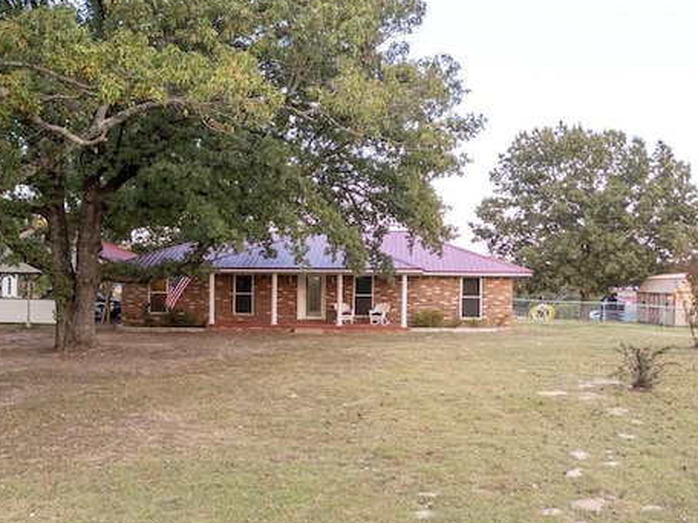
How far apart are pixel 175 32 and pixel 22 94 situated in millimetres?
3000

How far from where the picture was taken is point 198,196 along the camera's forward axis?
1310 centimetres

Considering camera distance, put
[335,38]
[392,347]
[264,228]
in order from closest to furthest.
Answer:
[335,38], [264,228], [392,347]

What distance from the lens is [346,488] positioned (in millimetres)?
5036

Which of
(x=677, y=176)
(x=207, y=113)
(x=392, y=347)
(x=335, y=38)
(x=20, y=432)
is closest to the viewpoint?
(x=20, y=432)

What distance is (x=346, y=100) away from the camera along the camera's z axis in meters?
9.49

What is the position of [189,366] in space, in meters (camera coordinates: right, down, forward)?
(-3.19, 2.09, 13.02)

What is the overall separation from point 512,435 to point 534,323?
2339cm

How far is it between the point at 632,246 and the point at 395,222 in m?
27.2

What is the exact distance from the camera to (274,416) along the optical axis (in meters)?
7.95

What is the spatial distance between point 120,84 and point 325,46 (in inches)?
173

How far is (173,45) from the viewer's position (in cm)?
854

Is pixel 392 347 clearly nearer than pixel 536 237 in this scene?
Yes

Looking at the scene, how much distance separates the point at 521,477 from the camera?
17.6ft

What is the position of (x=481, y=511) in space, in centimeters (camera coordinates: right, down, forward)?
(90, 171, 452)

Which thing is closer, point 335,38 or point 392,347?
point 335,38

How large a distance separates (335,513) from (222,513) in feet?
2.54

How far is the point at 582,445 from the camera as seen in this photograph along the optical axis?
648cm

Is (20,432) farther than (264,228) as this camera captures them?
No

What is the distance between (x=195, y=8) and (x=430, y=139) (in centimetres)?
484

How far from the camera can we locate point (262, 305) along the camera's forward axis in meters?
24.5

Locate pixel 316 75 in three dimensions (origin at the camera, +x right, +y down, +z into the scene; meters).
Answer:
(-0.54, -3.00, 10.85)

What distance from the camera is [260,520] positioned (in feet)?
14.1
